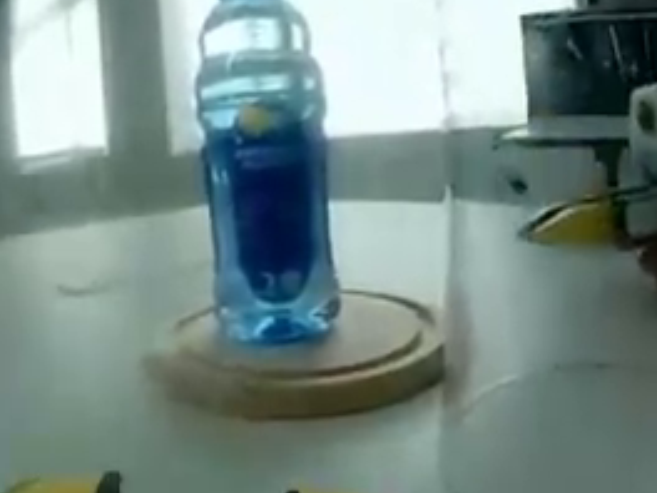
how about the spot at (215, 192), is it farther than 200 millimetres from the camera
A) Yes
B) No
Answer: A)
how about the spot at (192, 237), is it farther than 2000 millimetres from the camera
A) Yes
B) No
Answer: B)
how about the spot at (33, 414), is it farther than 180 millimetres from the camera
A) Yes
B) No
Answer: A)
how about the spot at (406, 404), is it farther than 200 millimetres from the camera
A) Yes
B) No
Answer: A)
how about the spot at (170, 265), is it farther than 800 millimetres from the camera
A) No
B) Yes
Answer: A)
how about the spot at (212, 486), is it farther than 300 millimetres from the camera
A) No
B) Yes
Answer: A)
